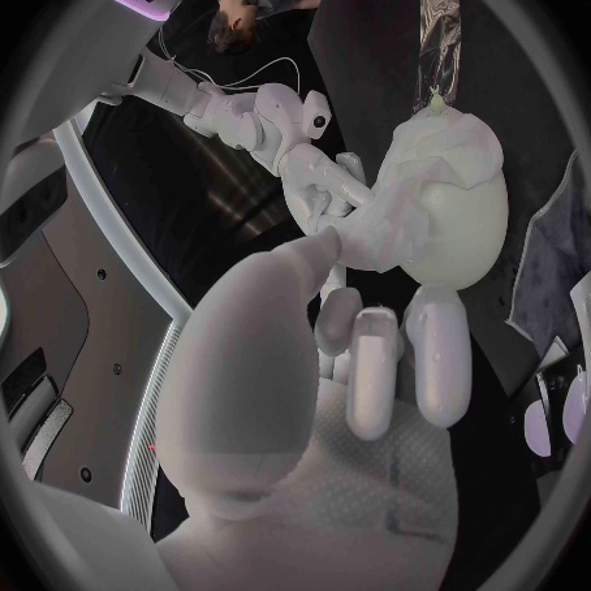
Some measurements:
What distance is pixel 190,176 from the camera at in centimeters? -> Approximately 89.2 centimeters.
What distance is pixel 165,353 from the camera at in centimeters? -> Approximately 111.6 centimeters.
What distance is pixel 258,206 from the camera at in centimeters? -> Approximately 107.0 centimeters.
